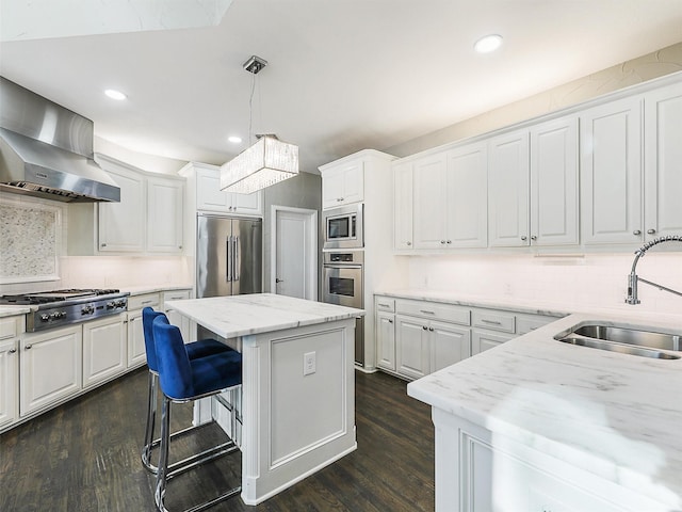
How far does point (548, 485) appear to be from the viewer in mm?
690

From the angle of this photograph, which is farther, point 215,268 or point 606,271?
point 215,268

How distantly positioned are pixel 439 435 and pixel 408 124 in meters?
3.36

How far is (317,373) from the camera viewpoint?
2006mm

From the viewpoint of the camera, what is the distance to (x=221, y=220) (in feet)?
14.4

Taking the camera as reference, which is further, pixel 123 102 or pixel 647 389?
pixel 123 102

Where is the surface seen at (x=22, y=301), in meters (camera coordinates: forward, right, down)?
(2.64, -2.58, 0.37)

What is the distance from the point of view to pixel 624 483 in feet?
1.84

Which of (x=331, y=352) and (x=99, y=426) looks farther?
(x=99, y=426)

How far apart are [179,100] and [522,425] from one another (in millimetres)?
3505

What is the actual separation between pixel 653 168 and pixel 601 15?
3.34 feet

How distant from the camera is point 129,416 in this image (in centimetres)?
266

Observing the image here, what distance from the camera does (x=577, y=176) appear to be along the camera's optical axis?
2475 millimetres

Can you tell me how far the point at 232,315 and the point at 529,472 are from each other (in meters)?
1.70

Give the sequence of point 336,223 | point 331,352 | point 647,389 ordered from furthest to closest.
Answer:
1. point 336,223
2. point 331,352
3. point 647,389

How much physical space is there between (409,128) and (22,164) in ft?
11.6

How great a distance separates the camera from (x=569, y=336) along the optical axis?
1.59m

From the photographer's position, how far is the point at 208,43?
224cm

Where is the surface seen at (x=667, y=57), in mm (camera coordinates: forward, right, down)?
(2334, 2337, -1422)

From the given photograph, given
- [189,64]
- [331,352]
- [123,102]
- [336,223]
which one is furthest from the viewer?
[336,223]

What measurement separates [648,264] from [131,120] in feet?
15.8

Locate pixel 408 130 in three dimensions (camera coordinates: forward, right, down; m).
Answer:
(3.78, 0.78, -1.45)

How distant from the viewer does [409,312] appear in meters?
3.34
